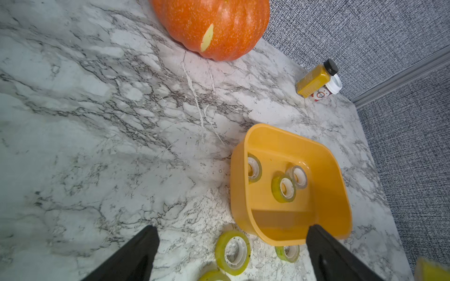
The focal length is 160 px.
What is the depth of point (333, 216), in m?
0.301
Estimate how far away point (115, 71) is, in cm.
22.2
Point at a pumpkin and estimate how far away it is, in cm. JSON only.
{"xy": [219, 28], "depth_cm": 24.0}
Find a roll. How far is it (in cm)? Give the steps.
Location: (233, 264)
Edges: (215, 248), (250, 256)
Apparent span = √((250 − 215)² + (256 − 248)²) = 36 px
True span ≈ 4.8 cm
Depth = focal length × true span ÷ apparent span = 160 × 4.8 ÷ 36 = 21.3 cm
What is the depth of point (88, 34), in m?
0.221
